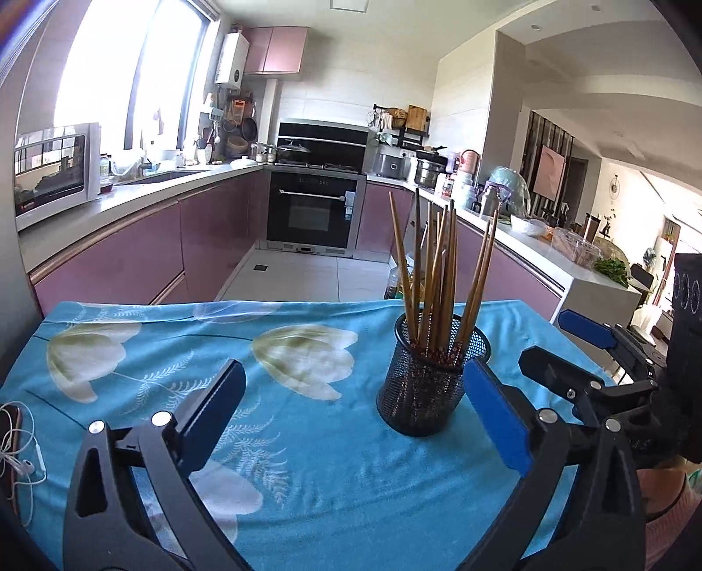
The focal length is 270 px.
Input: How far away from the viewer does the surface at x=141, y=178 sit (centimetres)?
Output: 101.6 cm
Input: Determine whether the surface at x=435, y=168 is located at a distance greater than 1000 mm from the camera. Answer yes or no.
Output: yes
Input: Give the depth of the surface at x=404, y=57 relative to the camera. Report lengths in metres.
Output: 2.115 m
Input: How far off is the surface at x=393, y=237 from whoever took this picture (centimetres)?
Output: 250.4 cm
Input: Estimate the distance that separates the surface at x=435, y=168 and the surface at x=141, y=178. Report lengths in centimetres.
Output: 201.9 cm
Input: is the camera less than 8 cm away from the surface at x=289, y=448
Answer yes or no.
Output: no
